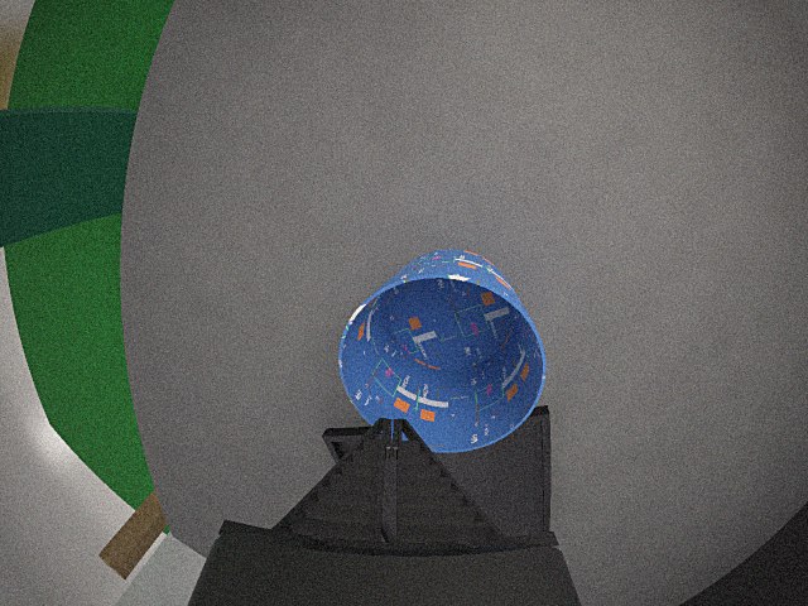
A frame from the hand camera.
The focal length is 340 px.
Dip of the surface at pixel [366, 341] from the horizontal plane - 86 degrees
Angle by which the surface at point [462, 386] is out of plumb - 5 degrees
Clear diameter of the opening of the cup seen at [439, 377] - 94 mm
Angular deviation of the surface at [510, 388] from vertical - 4 degrees
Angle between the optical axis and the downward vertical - 23 degrees
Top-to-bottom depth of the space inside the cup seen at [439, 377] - 76 mm
